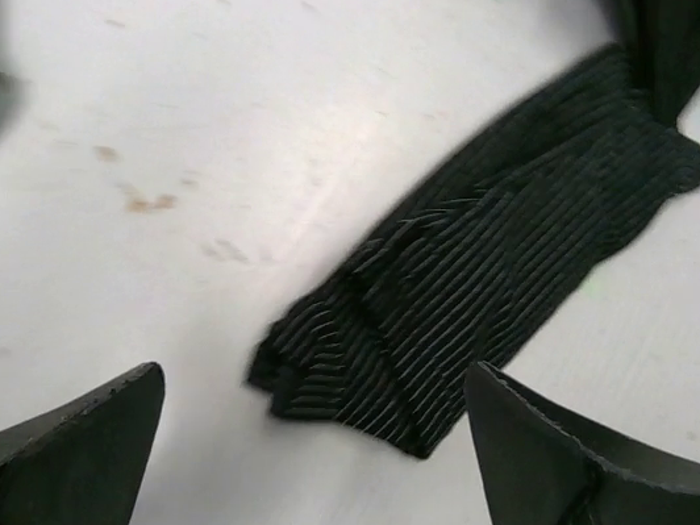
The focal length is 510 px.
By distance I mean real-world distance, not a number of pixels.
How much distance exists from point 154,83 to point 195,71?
0.022 meters

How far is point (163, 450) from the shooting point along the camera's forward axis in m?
0.235

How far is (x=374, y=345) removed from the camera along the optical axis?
25.4cm

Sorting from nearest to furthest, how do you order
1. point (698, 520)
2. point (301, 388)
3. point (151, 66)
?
point (698, 520)
point (301, 388)
point (151, 66)

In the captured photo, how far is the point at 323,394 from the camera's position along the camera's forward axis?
9.78 inches

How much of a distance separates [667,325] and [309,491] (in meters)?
0.221

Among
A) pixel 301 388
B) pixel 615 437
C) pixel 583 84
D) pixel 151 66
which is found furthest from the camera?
pixel 583 84

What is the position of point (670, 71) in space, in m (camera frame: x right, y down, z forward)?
(0.184, -0.110, 0.300)

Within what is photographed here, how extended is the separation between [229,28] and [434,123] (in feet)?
0.403

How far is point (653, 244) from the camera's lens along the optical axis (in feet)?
0.985

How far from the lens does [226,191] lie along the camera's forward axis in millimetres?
263

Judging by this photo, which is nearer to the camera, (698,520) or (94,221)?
(698,520)

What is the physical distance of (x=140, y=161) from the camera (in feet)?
0.849

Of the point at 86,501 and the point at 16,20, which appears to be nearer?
the point at 86,501

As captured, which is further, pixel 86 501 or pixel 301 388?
pixel 301 388

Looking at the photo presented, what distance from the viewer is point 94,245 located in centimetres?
24.7

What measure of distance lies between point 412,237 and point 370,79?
93mm

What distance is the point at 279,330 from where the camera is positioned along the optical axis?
25.2 cm

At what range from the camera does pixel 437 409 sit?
255mm

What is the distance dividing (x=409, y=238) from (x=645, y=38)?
0.185 metres

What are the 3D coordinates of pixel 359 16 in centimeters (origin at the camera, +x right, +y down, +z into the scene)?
(0.5, -13.9, 29.5)

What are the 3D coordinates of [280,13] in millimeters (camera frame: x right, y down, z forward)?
(-38, -137, 287)

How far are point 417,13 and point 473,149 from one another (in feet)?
0.286
